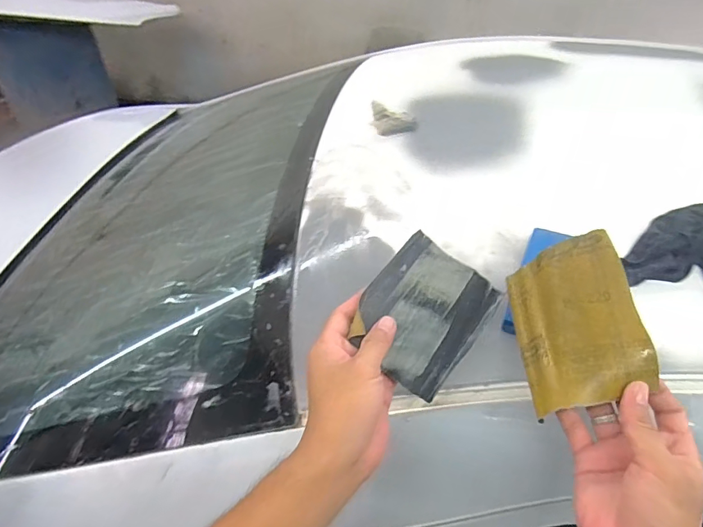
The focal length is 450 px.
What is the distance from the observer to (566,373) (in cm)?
32.7

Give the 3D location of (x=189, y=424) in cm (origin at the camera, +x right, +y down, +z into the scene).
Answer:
(-17.6, 17.6, 51.1)

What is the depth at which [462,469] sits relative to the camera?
42.5cm

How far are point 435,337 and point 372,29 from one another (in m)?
2.619

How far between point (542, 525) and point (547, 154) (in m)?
0.485

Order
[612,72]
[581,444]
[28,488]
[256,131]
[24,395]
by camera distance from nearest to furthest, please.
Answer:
1. [581,444]
2. [28,488]
3. [24,395]
4. [612,72]
5. [256,131]

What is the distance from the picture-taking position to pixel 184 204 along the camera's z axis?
32.39 inches

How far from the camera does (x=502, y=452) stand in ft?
1.374

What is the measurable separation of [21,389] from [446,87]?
832 mm

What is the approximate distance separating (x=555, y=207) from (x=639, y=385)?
318 millimetres

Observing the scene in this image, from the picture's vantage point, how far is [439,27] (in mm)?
2524

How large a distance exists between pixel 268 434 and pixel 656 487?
353mm

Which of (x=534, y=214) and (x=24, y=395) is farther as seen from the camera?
(x=24, y=395)

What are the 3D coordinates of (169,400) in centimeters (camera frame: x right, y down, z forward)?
(-20.9, 15.9, 54.1)

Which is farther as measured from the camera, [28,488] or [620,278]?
[28,488]

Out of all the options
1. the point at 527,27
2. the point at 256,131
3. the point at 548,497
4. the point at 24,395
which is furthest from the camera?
the point at 527,27

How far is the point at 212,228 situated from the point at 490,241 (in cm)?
43.1

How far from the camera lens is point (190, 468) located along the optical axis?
48.4 centimetres

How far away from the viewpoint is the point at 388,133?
2.482 feet

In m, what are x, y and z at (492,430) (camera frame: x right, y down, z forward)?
(0.137, 0.161, 0.423)

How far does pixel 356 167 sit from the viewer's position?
27.86 inches

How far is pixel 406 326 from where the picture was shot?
0.401m

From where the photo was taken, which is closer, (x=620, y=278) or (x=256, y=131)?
(x=620, y=278)
